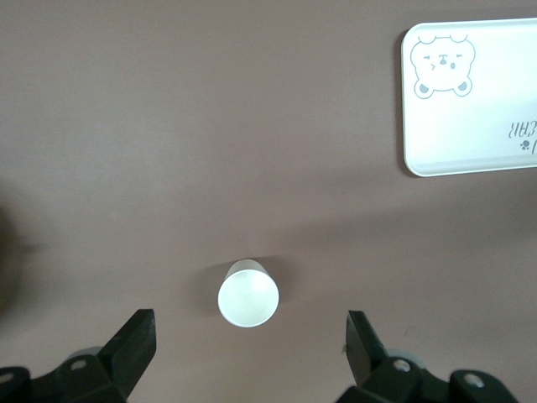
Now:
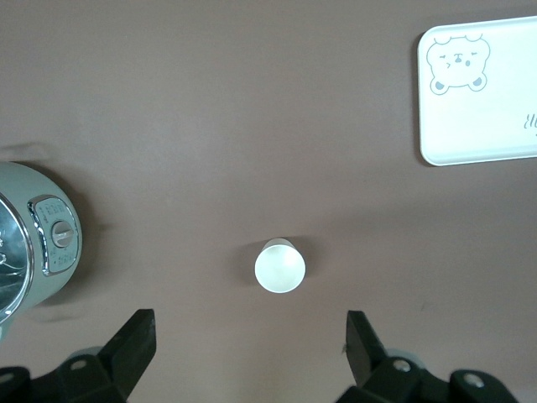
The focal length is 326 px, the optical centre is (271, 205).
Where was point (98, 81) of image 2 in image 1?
[21, 67]
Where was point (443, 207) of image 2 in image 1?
[427, 222]
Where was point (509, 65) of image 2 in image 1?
[494, 70]
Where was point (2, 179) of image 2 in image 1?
out of view
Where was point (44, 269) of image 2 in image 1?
out of view
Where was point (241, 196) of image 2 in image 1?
[202, 211]
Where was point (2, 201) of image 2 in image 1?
out of view
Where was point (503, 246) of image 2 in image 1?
[488, 263]
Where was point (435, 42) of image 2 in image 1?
[419, 41]
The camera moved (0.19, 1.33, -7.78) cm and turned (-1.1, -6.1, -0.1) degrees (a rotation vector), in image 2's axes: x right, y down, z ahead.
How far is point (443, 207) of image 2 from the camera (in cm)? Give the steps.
Match in image 1: (427, 222)
Lens distortion: small
With the camera's turn undone = (427, 222) rotated by (1.1, 6.1, 0.1) degrees = (472, 217)
Parallax in x = 472 - 443 = 29 px
Pixels from centre = 472 - 271 = 201 px
Depth = (focal length × move right - pixels from centre × move ahead) / parallax = (326 × 0.19 - 201 × (-7.78)) / 29 = (61.94 - (-1563.78)) / 29 = 1625.72 / 29 = 56.1 cm
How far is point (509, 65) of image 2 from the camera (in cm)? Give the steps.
Match in image 1: (494, 70)
Lens distortion: small
With the camera's turn undone = (494, 70) rotated by (1.1, 6.1, 0.1) degrees = (552, 51)
Parallax in x = 552 - 509 = 43 px
Pixels from centre = 552 - 271 = 281 px
Depth = (focal length × move right - pixels from centre × move ahead) / parallax = (326 × 0.19 - 281 × (-7.78)) / 43 = (61.94 - (-2186.18)) / 43 = 2248.12 / 43 = 52.3 cm
